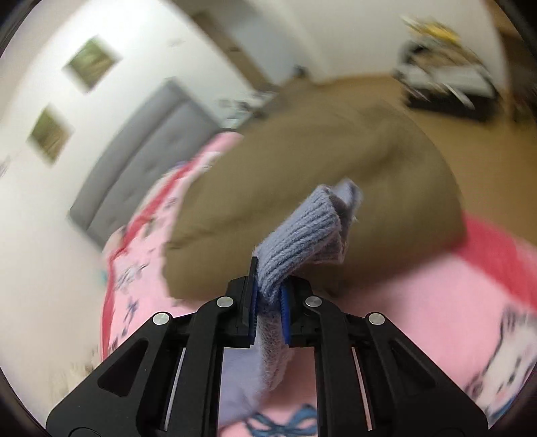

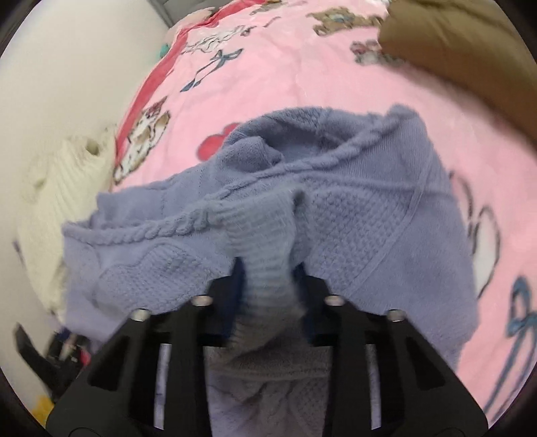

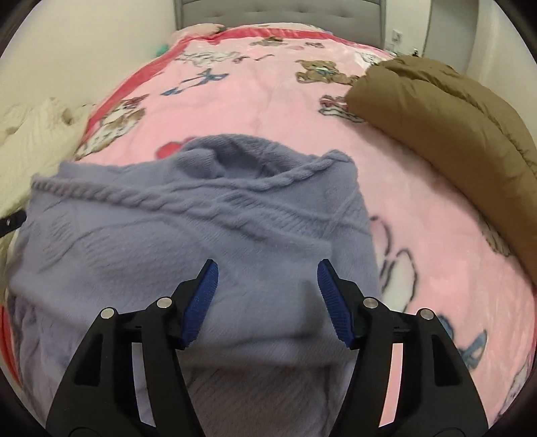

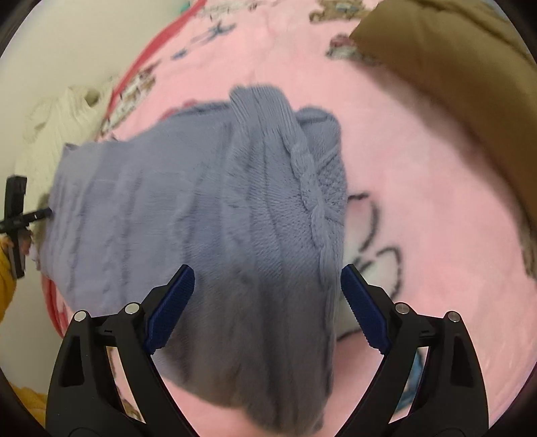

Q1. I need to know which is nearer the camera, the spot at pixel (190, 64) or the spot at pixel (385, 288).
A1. The spot at pixel (385, 288)

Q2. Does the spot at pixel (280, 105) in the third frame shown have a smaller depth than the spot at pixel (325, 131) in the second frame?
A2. No

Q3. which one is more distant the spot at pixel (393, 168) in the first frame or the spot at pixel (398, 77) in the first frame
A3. The spot at pixel (398, 77) in the first frame

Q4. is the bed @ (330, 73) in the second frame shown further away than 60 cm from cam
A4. No

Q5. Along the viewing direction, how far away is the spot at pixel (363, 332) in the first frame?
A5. 6.4 cm

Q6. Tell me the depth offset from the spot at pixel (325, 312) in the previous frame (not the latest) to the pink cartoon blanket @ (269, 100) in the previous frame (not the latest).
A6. 23.6 cm

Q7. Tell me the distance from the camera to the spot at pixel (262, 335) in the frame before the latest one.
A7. 12.0 cm

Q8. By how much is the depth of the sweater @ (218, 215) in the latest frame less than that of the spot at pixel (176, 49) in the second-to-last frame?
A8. 61.5 cm

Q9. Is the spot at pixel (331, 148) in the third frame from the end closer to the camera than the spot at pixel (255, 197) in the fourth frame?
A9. No

